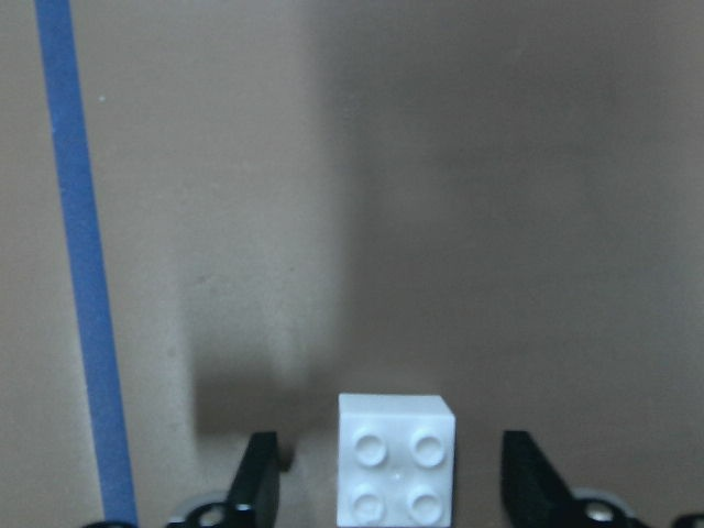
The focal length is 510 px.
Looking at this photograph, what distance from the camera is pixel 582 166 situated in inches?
6.41

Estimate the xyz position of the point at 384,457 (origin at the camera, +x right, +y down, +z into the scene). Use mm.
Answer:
(8, 55, 146)

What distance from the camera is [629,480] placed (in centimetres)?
16.9

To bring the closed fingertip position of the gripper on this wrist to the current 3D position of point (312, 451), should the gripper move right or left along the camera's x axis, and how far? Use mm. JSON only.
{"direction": "left", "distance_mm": 26}

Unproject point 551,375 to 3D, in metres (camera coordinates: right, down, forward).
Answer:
(0.064, 0.036, 0.166)

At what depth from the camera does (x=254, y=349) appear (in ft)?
0.529

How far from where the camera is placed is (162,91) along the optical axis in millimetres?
156

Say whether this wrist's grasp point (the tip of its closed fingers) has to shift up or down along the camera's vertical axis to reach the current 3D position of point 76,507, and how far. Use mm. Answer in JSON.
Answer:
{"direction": "down", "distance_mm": 19}

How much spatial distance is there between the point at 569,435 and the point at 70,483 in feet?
0.528

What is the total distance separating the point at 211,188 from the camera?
15.8cm

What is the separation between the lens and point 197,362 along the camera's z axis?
0.527 ft

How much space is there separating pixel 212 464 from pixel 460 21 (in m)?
0.160

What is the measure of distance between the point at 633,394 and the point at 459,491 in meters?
0.065

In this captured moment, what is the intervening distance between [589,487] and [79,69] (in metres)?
0.209

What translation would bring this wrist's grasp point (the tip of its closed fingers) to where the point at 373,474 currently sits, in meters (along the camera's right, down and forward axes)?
(-0.007, 0.002, -0.015)

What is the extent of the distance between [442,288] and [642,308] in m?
0.066

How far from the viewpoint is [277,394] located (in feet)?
0.533

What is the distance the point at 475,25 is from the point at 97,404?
16.7 cm

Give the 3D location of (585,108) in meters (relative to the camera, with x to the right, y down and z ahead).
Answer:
(0.073, -0.050, 0.162)

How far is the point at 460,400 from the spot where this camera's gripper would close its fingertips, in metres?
0.026

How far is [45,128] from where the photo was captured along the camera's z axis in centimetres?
15.5

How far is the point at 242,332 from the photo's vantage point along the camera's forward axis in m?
0.161
